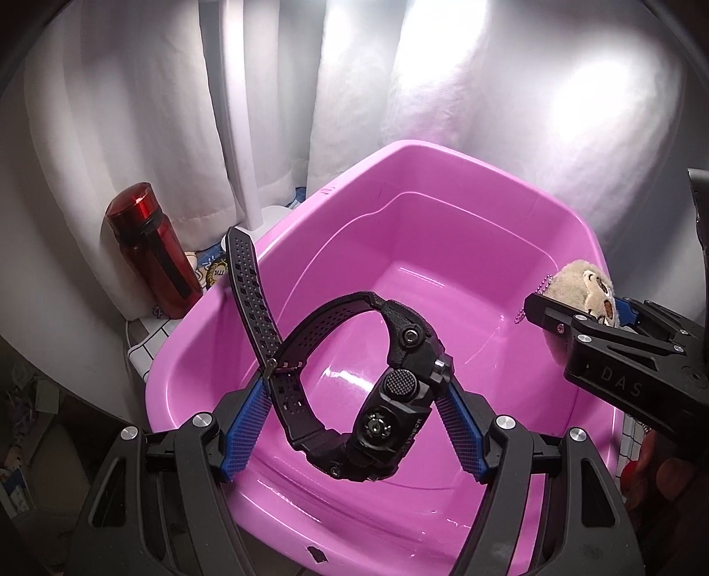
* **point (292, 205) to point (520, 384) depth separation:** 23.6 cm
* **which nearer point (136, 228) or point (483, 340):** Point (136, 228)
* **point (210, 439)/point (406, 480) farther from lens:** Point (406, 480)
* **point (520, 384) ↔ point (210, 439) distance:** 28.3 cm
* **depth reading for point (291, 417):** 9.5 cm
* **straight-line distance point (292, 205) to point (483, 340):** 39.3 cm
